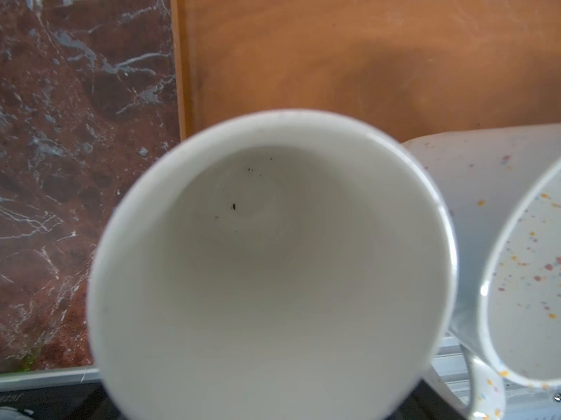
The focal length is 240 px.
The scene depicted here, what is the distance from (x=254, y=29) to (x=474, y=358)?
0.590ft

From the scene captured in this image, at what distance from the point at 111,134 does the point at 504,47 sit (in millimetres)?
254

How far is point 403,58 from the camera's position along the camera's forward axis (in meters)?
0.15

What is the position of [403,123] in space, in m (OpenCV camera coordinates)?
(0.080, -0.054, 0.163)

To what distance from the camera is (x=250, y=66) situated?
134 millimetres

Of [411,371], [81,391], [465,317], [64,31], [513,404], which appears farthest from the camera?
[513,404]

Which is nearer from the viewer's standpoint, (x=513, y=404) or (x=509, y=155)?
(x=509, y=155)

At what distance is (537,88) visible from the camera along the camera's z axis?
17.9 centimetres

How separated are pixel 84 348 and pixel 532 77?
0.35 meters

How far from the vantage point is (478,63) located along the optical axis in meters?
0.17

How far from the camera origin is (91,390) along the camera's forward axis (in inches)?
5.94

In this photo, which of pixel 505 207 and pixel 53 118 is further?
pixel 53 118

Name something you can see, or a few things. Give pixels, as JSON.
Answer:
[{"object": "light blue cup", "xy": [274, 261]}]

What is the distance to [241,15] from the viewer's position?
0.13 m

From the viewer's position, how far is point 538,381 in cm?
9.4

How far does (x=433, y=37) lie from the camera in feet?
0.51

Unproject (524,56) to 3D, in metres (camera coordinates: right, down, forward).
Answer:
(0.164, -0.097, 0.172)

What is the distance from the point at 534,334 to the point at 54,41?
26.4 cm
